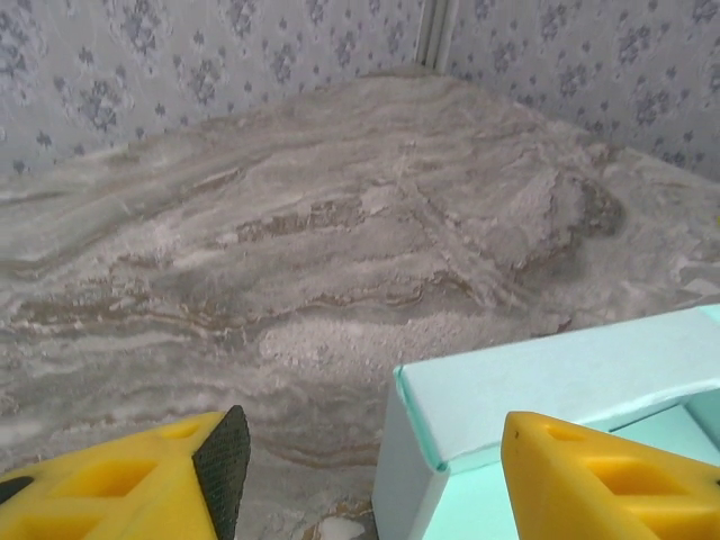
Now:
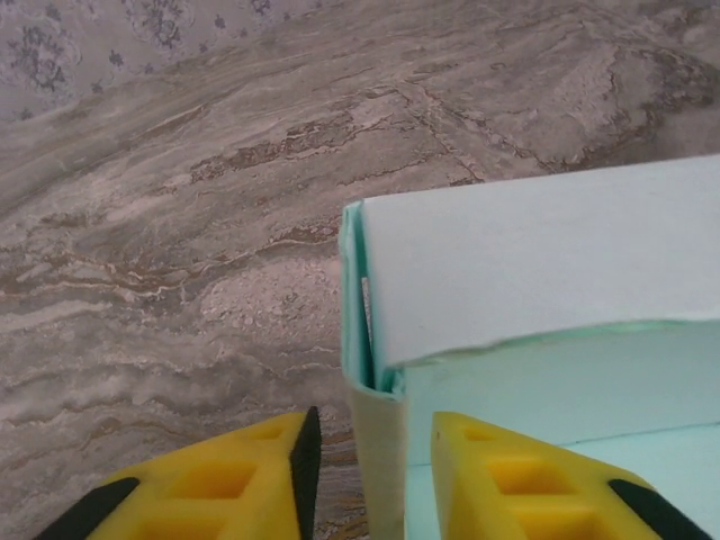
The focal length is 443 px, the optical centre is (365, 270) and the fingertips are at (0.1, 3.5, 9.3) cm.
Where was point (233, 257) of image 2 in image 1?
[279, 311]
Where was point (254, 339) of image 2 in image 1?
[300, 376]
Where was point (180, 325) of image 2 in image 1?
[245, 360]
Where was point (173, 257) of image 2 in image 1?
[233, 305]
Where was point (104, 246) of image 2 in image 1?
[175, 289]
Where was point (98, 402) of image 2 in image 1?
[193, 411]
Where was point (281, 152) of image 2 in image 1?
[308, 225]
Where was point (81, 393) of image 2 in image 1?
[180, 403]
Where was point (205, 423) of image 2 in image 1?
[272, 432]
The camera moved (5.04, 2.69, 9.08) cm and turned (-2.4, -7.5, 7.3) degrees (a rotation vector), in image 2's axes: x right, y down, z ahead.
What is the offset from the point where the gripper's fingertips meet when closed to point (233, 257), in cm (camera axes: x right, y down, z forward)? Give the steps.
Match in image 1: (279, 311)
Lens distortion: small
Without the rotation = (279, 311) rotated by (2.4, 7.5, -7.3) degrees = (343, 299)
Shift in x = 343 - 233 = 110 px
Pixels from centre = 343 - 365 = -22 px
Depth = (focal length * move right - pixels from centre * move ahead) / shift = (443 * 5.04 - (-22) * 9.08) / 110 = (2232.72 - (-199.76)) / 110 = 2432.48 / 110 = 22.1 cm
Right of the camera = (x - centre x) * depth / focal length = (233 - 365) * 22.1 / 443 = -6.6 cm
Down from the camera = (y - centre y) * depth / focal length = (257 - 270) * 22.1 / 443 = -0.6 cm
Offset = (right, down, depth) - fingertips = (-6.6, -0.6, 22.1) - (0.1, 3.5, 9.3) = (-6.7, -4.1, 12.8) cm
Between the fingers? no
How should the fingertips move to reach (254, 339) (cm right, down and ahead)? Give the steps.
Match in image 1: (300, 376)
Lens distortion: small
Without the rotation = (300, 376) rotated by (2.4, 7.5, -7.3) degrees = (371, 359)
Shift in x = 371 - 254 = 117 px
Pixels from centre = 371 - 365 = 6 px
Depth = (focal length * move right - pixels from centre * move ahead) / shift = (443 * 5.04 - 6 * 9.08) / 117 = (2232.72 - 54.48) / 117 = 2178.24 / 117 = 18.6 cm
Right of the camera = (x - centre x) * depth / focal length = (254 - 365) * 18.6 / 443 = -4.7 cm
Down from the camera = (y - centre y) * depth / focal length = (339 - 270) * 18.6 / 443 = 2.9 cm
Offset = (right, down, depth) - fingertips = (-4.7, 2.9, 18.6) - (0.1, 3.5, 9.3) = (-4.8, -0.6, 9.3) cm
Between the fingers? no
